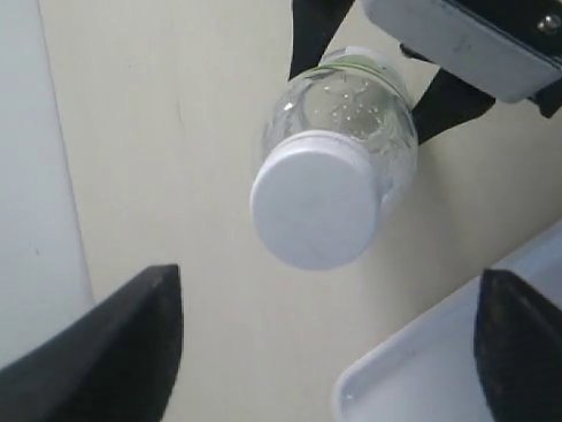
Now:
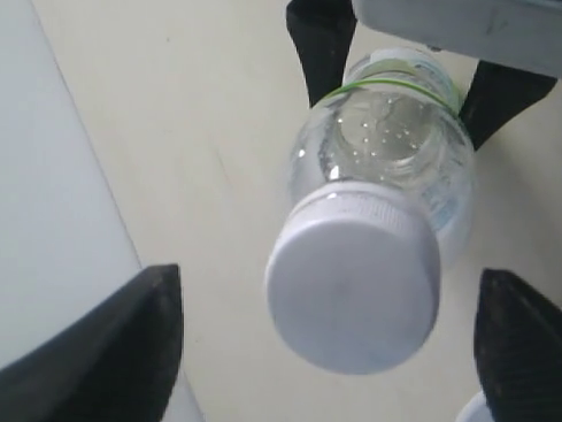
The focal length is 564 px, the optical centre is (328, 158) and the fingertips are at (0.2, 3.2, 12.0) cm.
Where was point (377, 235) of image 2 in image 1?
[347, 169]
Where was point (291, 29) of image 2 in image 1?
[294, 4]
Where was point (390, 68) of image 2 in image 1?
[362, 62]
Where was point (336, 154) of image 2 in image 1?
[317, 113]
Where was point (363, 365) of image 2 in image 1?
[318, 262]
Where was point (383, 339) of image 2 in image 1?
[336, 246]
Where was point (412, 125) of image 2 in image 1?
[379, 106]
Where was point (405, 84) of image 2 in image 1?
[377, 75]
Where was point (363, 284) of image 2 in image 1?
[328, 202]
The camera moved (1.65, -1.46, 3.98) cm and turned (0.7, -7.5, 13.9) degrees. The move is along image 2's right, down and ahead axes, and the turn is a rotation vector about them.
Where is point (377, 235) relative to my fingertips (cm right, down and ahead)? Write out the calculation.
Match in image 1: (347, 169)
Lens distortion: small
With the camera's turn undone = (347, 169) rotated by (-0.7, 7.5, -13.9) degrees = (424, 162)
Parallax in y = 162 − 235 = -73 px
Pixels from centre = 162 − 158 = 4 px
Depth = (focal length × move down − pixels from centre × move ahead) ÷ parallax = (564 × (-1.46) − 4 × 3.98) ÷ (-73) = (-823.44 − 15.92) ÷ (-73) = -839.36 ÷ (-73) = 11.5 cm
Right of the camera = (x − centre x) × depth ÷ focal length = (377 − 328) × 11.5 ÷ 564 = 1.0 cm
Down from the camera = (y − centre y) × depth ÷ focal length = (235 − 158) × 11.5 ÷ 564 = 1.6 cm
Offset = (right, down, depth) − fingertips = (1.0, 1.6, 11.5) − (0.2, 3.2, 12.0) = (0.8, -1.6, -0.5) cm
Between the fingers? maybe
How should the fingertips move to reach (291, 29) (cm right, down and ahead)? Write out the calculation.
Match in image 1: (294, 4)
Lens distortion: small
With the camera's turn undone = (294, 4) rotated by (-0.7, 7.5, -13.9) degrees = (332, 16)
Parallax in x = 332 − 291 = 41 px
Pixels from centre = 332 − 328 = 4 px
Depth = (focal length × move right − pixels from centre × move ahead) ÷ parallax = (564 × 1.65 − 4 × 3.98) ÷ 41 = (930.6 − 15.92) ÷ 41 = 914.68 ÷ 41 = 22.3 cm
Right of the camera = (x − centre x) × depth ÷ focal length = (291 − 328) × 22.3 ÷ 564 = -1.5 cm
Down from the camera = (y − centre y) × depth ÷ focal length = (29 − 158) × 22.3 ÷ 564 = -5.1 cm
Offset = (right, down, depth) − fingertips = (-1.5, -5.1, 22.3) − (0.2, 3.2, 12.0) = (-1.7, -8.3, 10.3) cm
Between the fingers? no
